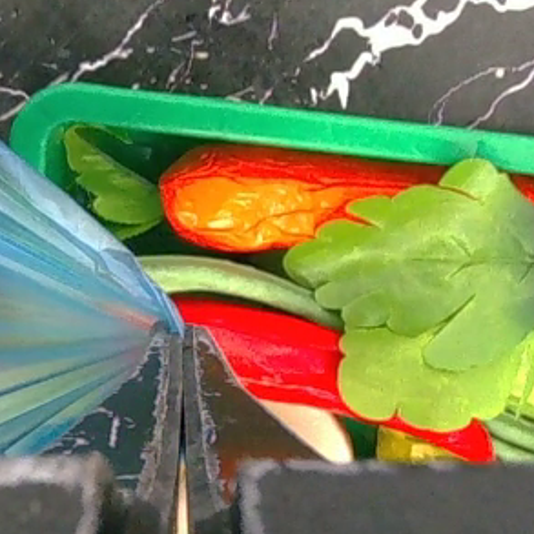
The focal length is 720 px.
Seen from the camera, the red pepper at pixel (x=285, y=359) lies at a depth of 9.4 in.
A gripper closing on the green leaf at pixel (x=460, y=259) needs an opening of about 2.6 in.
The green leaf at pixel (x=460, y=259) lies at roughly 9.3 in from the camera.
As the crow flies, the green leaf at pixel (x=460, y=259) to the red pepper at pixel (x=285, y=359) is 2.6 in.
